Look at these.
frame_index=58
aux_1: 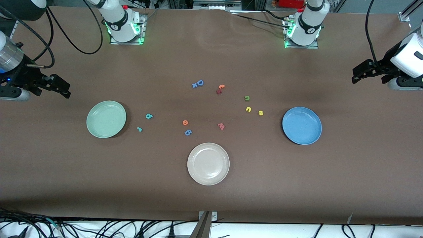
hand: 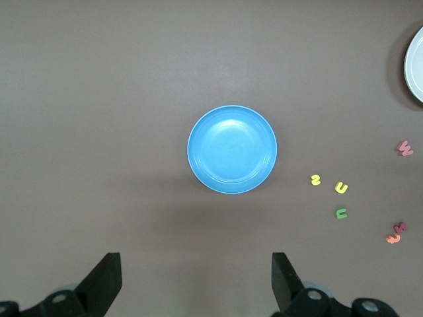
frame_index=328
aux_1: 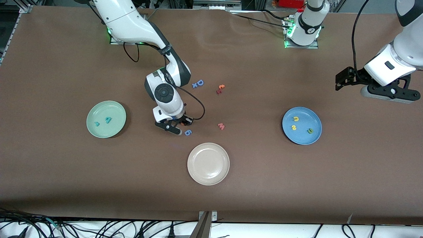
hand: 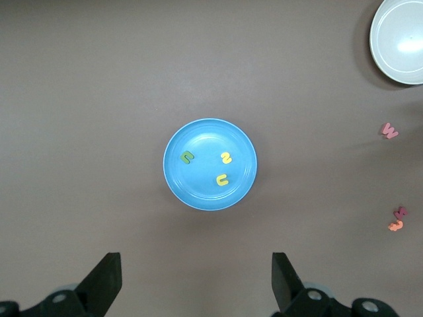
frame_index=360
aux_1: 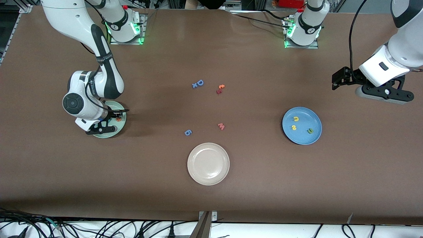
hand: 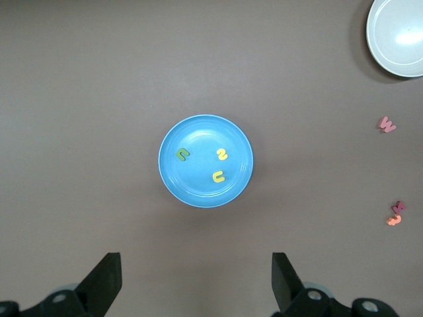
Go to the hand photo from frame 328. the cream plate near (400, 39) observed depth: 534 millimetres
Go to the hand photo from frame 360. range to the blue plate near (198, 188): 559 millimetres
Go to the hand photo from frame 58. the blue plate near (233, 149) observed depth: 582 millimetres
